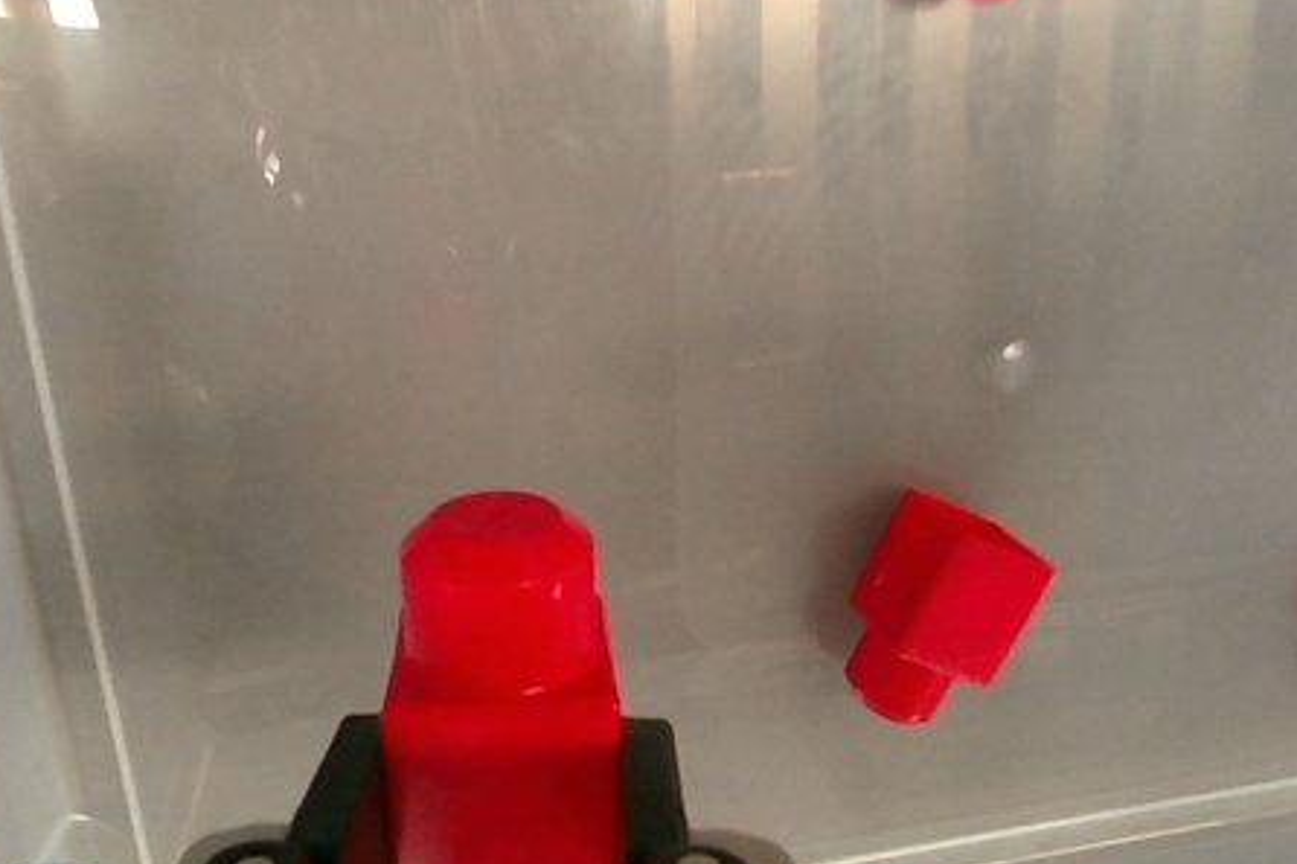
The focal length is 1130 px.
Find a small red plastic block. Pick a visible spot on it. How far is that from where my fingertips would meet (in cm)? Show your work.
Where the fingertips would meet: at (502, 828), depth ≈ 16.4 cm
Small red plastic block: at (501, 708), depth ≈ 14.5 cm
Ahead = object depth − fingertip depth = 14.5 − 16.4 = -1.9 cm
Right of the fingertips ≈ 0.1 cm
Down from the fingertips ≈ -2.3 cm
Distance = √(ahead² + right² + down²) = √((-1.9)² + 0.1² + (-2.3)²) = 3.0 cm
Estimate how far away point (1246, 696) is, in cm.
34.9
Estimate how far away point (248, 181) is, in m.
0.256
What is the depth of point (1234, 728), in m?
0.352
